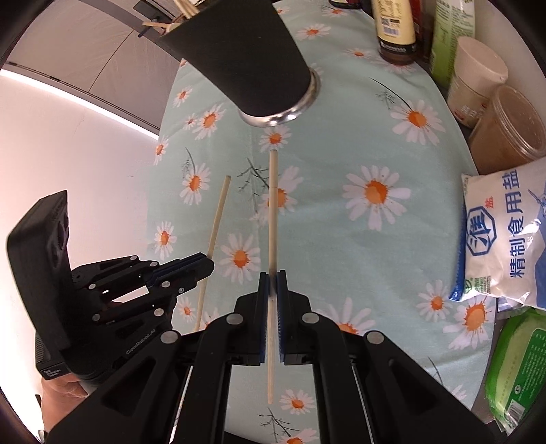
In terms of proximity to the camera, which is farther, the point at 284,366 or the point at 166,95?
the point at 166,95

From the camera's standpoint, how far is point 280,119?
228 mm

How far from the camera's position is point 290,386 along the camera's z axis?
7.02 inches

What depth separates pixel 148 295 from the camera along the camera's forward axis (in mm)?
124

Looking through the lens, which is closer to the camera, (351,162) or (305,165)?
(351,162)

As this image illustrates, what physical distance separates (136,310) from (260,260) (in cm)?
13.4

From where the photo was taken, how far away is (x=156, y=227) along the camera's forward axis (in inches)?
12.33

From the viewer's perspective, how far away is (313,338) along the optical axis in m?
0.071

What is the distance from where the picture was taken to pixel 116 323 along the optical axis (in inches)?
3.91

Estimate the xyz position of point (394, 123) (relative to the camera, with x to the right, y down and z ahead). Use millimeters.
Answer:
(128, -106, 169)

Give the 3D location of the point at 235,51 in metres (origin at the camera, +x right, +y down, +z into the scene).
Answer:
(-0.030, -0.153, 0.133)

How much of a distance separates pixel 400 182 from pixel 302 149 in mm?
108

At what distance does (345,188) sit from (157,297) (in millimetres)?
183

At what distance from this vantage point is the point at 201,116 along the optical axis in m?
0.306

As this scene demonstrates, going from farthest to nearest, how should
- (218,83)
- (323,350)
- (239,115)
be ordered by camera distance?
1. (239,115)
2. (218,83)
3. (323,350)

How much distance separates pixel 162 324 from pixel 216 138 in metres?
0.253

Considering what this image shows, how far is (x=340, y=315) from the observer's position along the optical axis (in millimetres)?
172

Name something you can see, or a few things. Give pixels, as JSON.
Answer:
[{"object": "blue-and-white salt bag", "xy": [505, 235]}, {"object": "seasoning jar", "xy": [477, 75]}, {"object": "clear lidded tub", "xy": [508, 129]}, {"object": "green packet", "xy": [515, 369]}]
